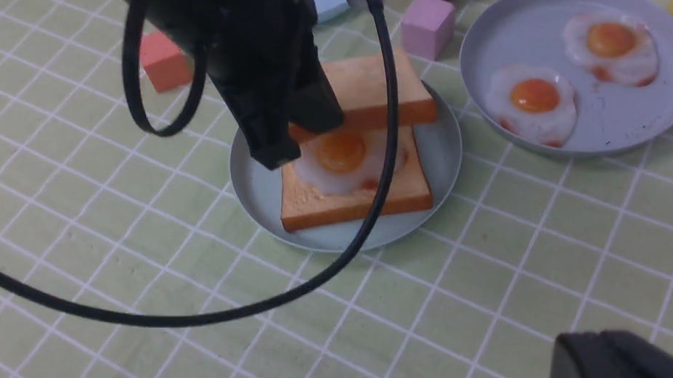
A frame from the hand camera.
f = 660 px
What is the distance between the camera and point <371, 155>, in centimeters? That's 51.9 cm.
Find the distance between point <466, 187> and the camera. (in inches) Roughly 20.5 in from the viewpoint.
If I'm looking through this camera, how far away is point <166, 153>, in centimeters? About 57.4 cm from the camera.
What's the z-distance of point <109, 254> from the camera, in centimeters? That's 52.4 cm.
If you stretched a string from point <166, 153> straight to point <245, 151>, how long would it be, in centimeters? Around 7.5 cm.
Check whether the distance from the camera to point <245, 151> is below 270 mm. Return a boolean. False
